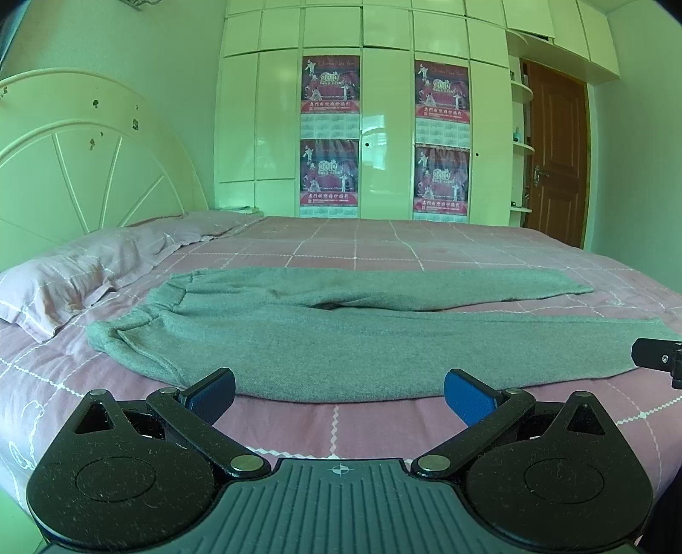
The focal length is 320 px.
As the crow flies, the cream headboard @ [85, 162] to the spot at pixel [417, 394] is 1263 millimetres.
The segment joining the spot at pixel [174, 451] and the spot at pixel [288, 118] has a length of 2268 millimetres.
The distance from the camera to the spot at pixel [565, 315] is 462 millimetres.
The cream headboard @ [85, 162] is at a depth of 804 millimetres.
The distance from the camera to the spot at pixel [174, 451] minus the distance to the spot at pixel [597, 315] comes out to -399 millimetres.
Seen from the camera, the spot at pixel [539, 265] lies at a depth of 785 millimetres.
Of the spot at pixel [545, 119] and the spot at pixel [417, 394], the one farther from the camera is the spot at pixel [545, 119].
